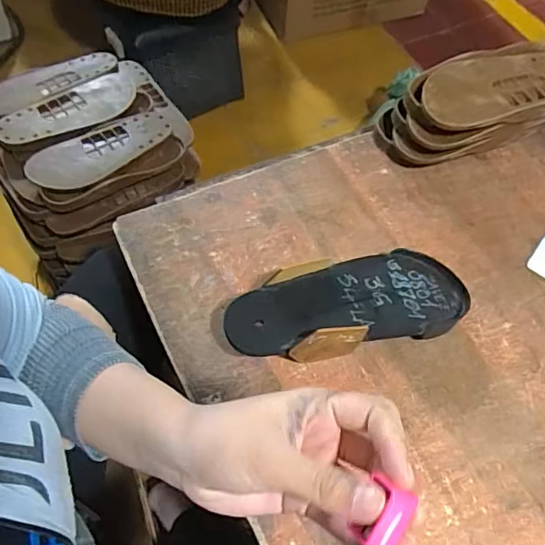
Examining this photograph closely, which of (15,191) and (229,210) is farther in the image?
(15,191)

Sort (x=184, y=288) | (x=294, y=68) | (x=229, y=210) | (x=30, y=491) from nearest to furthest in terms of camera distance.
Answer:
(x=30, y=491) → (x=184, y=288) → (x=229, y=210) → (x=294, y=68)

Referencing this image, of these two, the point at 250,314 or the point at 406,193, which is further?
the point at 406,193

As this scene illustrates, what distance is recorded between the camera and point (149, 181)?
854 mm

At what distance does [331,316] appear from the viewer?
502 millimetres

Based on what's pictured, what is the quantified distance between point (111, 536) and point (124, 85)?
706 millimetres

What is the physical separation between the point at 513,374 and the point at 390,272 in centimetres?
15.7

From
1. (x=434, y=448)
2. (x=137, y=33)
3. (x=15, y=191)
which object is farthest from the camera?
(x=137, y=33)

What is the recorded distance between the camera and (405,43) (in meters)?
1.76

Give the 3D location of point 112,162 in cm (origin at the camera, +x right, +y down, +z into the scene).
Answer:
(-24.9, -17.0, 81.7)

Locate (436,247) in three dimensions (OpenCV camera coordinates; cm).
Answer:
(18.4, -2.7, 59.3)

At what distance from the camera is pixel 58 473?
30.7 cm

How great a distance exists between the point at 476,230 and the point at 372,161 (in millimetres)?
150

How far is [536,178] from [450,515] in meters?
0.42

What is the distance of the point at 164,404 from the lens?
0.982ft

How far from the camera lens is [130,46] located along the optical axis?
125.2cm

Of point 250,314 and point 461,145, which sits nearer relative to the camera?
point 250,314

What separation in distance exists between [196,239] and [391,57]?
1.29m

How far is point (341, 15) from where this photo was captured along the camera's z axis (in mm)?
1695

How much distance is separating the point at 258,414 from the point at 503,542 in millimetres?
309

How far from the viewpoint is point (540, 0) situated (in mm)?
1961

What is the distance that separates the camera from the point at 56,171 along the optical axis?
0.79 m

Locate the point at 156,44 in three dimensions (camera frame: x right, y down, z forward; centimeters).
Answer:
(-27.2, -53.3, 124.5)
